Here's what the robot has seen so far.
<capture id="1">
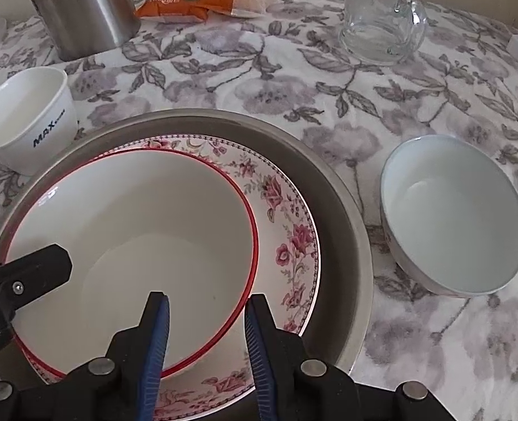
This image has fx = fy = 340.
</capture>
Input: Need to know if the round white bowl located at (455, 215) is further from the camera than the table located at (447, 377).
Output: yes
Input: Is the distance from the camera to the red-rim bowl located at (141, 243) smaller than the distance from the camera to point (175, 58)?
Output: yes
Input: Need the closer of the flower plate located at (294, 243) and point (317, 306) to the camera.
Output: point (317, 306)
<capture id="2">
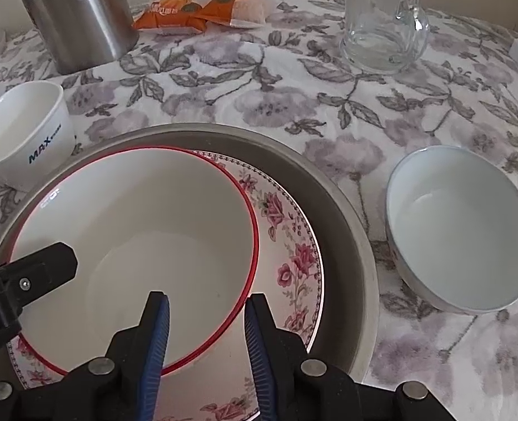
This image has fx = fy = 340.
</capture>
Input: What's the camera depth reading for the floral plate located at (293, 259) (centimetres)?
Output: 18.3
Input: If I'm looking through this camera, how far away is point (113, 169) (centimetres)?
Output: 16.4
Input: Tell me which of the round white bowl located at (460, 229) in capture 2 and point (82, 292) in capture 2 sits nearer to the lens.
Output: point (82, 292) in capture 2
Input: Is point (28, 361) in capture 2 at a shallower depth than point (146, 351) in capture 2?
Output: no
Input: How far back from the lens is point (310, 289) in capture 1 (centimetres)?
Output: 16.1
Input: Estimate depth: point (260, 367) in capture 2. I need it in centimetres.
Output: 8.9
